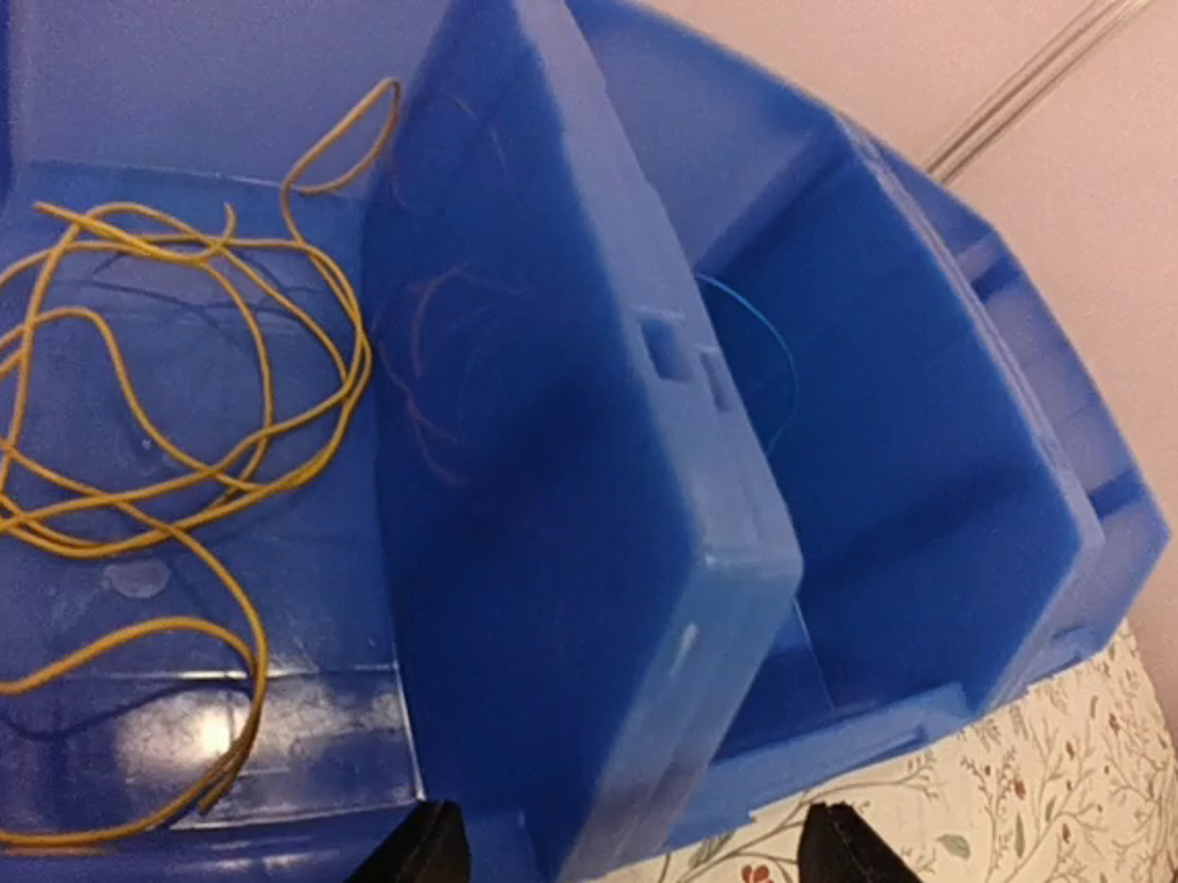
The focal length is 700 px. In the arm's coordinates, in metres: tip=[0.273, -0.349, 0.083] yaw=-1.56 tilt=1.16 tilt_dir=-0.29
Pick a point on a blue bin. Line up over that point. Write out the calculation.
Blue bin: pixel (524, 597)
Going straight down, the gripper lands at: (607, 844)
Error right in the image ~ -0.018 m
Error up in the image ~ 0.037 m
Image right, in the arm's axes = (cos(yaw), sin(yaw)) = (cos(-1.56), sin(-1.56)) = (0.011, -1.000)
Image up, in the arm's axes = (-sin(yaw), cos(yaw)) = (1.000, 0.011)
Move = error right * image right + error up * image up = -0.018 * (0.011, -1.000) + 0.037 * (1.000, 0.011) = (0.037, 0.018) m
New position = tip + move = (0.273, -0.349) + (0.037, 0.018) = (0.310, -0.331) m
Length of the move = sqrt(0.037**2 + 0.018**2) = 0.041 m
Already lined up (within 0.02 m)? 0.041 >= 0.02, so no
